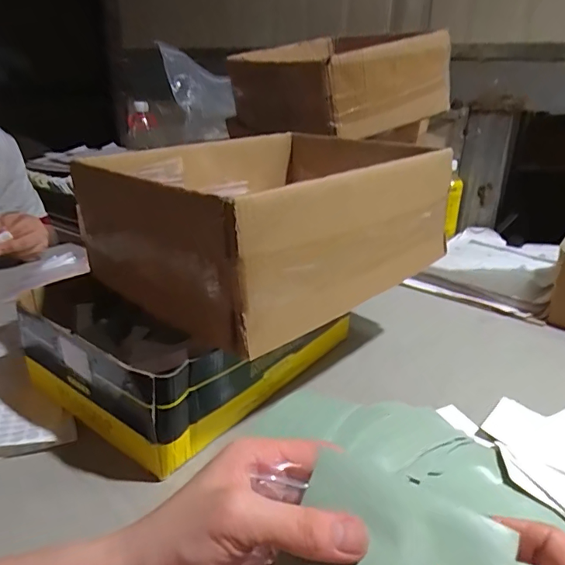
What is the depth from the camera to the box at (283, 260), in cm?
51.1
